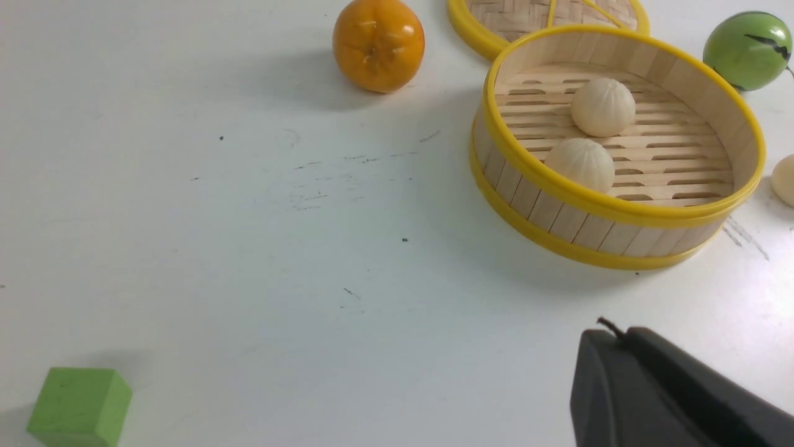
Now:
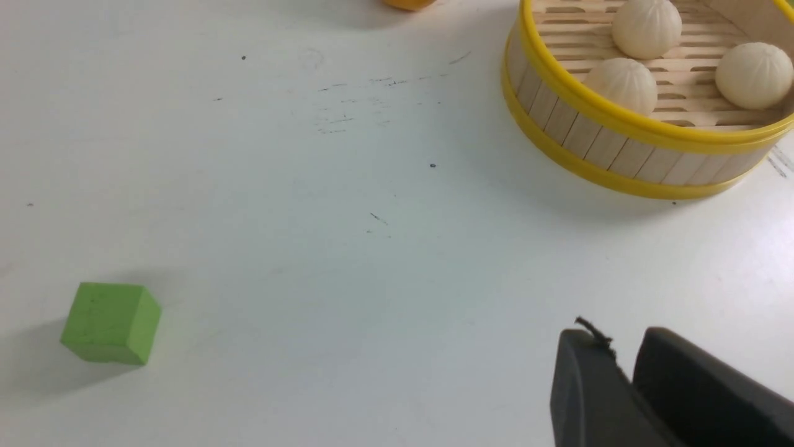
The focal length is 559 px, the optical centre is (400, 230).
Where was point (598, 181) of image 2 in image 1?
[564, 253]
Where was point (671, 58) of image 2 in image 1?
[628, 135]
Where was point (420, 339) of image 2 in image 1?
[394, 417]
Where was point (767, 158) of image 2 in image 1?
[722, 228]
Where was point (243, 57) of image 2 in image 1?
[221, 137]
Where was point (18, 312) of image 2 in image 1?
out of view
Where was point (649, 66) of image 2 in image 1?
[607, 144]
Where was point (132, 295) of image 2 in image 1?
[102, 379]
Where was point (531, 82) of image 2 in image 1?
[497, 161]
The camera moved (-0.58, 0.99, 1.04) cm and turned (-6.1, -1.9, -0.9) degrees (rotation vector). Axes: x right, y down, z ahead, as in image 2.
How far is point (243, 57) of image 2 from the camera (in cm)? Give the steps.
Same point in image 1: (221, 137)
Lens distortion: small
With the camera's turn undone = (221, 137) rotated by (6.1, 1.9, 0.9) degrees = (239, 73)
Shift in y = 73 - 57 = 16 px
Pixels from centre = 73 - 230 = -157 px
Depth = (focal length * move down - pixels from centre * move ahead) / shift = (559 * 0.99 - (-157) * 1.04) / 16 = (553.41 - (-163.28)) / 16 = 716.69 / 16 = 44.8 cm
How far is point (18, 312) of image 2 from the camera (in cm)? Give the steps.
Same point in image 1: out of view, so can't triangulate
Depth by eye: about 32.1 cm
